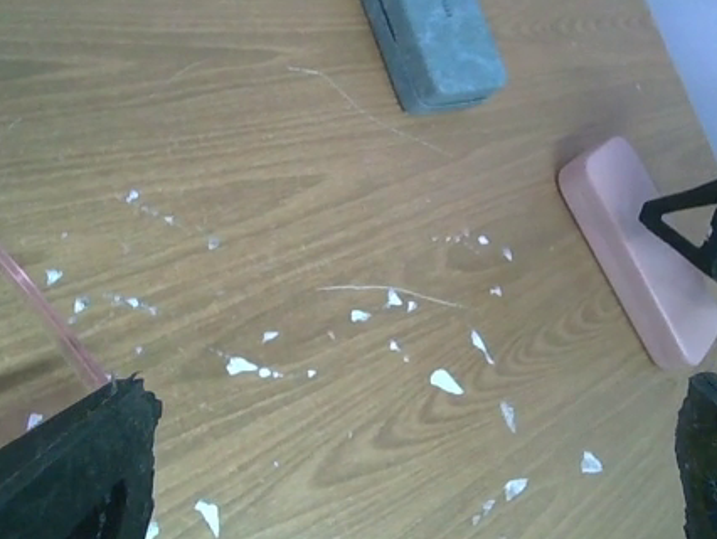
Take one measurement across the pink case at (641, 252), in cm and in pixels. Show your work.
Physical span ~ 16.1 cm
Opposite edges: (589, 154), (699, 361)
Apparent span = sqrt((699 - 589)**2 + (361 - 154)**2) = 234 px
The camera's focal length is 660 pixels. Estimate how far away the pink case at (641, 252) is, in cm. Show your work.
Depth = focal length * physical span / apparent span = 660 * 16.1 / 234 = 45.4 cm
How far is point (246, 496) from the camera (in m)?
0.269
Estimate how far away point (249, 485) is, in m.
0.271
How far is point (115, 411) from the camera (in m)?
0.085
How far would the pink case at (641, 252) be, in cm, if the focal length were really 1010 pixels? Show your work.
Depth = focal length * physical span / apparent span = 1010 * 16.1 / 234 = 69.5 cm
